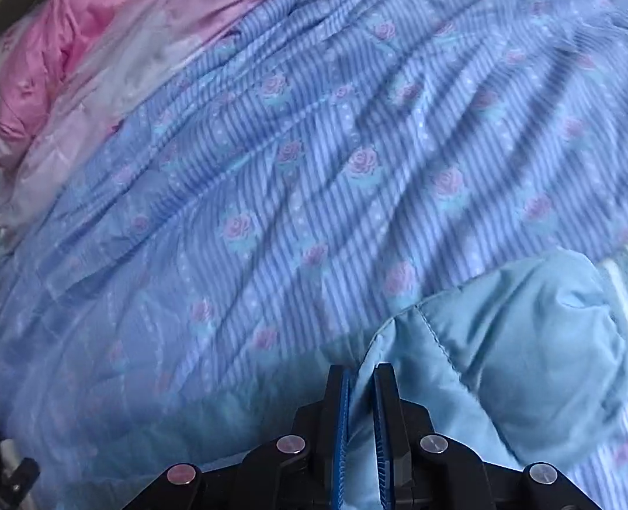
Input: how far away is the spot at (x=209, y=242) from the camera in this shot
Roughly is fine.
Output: ~26 cm
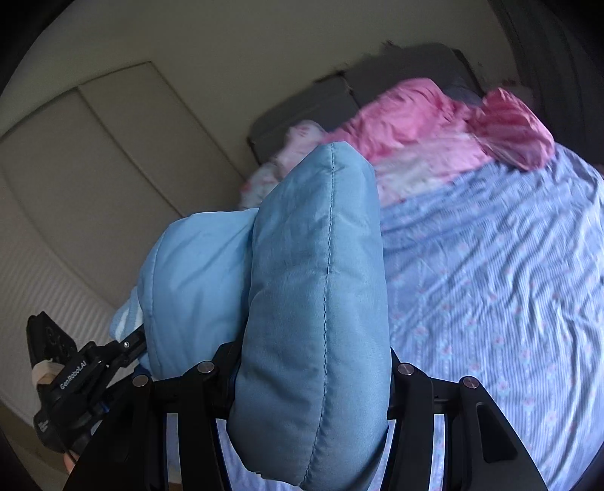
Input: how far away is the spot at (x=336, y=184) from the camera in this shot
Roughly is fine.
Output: ~10 cm
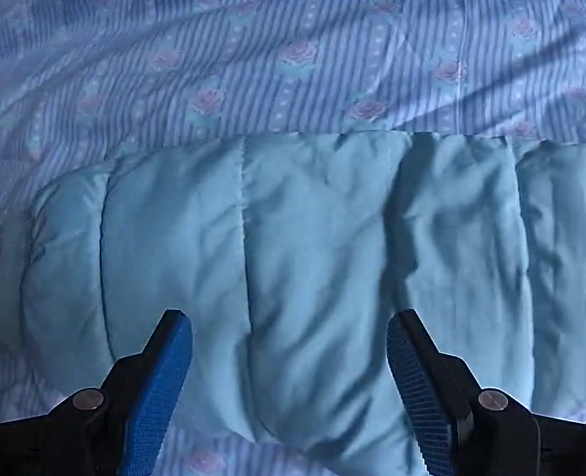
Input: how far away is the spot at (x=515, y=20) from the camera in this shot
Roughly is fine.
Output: ~24 cm
